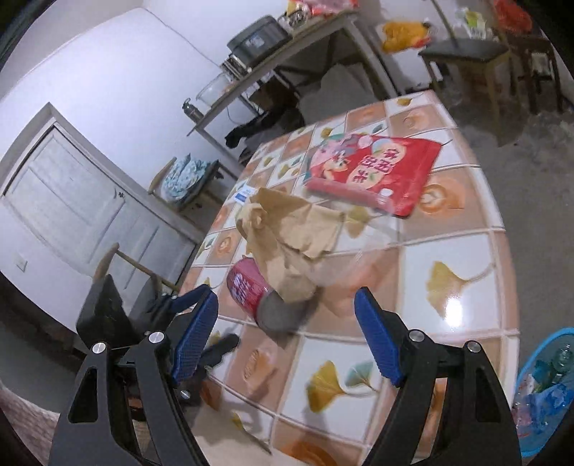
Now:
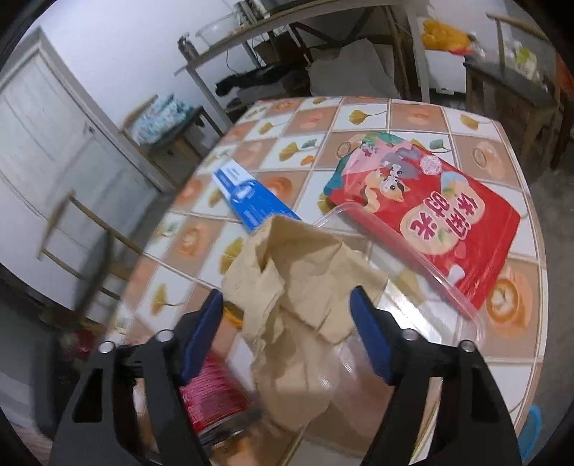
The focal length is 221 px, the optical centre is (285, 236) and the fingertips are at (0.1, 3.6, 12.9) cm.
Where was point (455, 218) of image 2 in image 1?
[382, 164]
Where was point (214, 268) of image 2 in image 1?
[242, 253]
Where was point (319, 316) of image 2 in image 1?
[302, 244]
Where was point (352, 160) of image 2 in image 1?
[314, 158]
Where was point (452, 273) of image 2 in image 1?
[383, 194]
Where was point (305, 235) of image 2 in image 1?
[285, 201]
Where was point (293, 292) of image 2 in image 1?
[283, 233]
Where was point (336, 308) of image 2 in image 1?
[314, 238]
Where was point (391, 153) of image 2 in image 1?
[339, 145]
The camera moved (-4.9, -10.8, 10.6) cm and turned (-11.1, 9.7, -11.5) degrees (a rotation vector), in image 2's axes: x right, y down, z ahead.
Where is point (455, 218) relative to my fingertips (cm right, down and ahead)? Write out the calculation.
Same point in image 1: (382, 164)
Lens distortion: too large to triangulate
Estimated depth ≈ 15.8 cm
Right of the camera ≈ 15.8 cm
Down from the camera ≈ -1.7 cm
Offset = (right, down, depth) - fingertips = (15.8, -1.7, 15.8) - (0.1, 3.6, 12.9) = (15.7, -5.3, 2.9) cm
If I closed now, would that point be between the fingertips? no
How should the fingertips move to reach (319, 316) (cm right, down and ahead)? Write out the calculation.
Same point in image 1: (302, 244)
Lens distortion: small
Corrected for the turn = (302, 244) rotated by (11.1, -9.7, 11.5) degrees = (267, 201)
Disparity in y = 201 - 316 = -115 px
Pixels from centre = 201 - 236 = -35 px
Depth = (focal length * move down - pixels from centre * move ahead) / disparity = (221 * (-10.8) - (-35) * 10.6) / (-115) = (-2386.8 - (-371)) / (-115) = -2015.8 / (-115) = 17.5 cm
Right of the camera ≈ 2.9 cm
Down from the camera ≈ 6.8 cm
Offset = (right, down, depth) - fingertips = (2.9, 6.8, 17.5) - (0.1, 3.6, 12.9) = (2.8, 3.2, 4.6) cm
If I closed now, would that point be between the fingertips? no
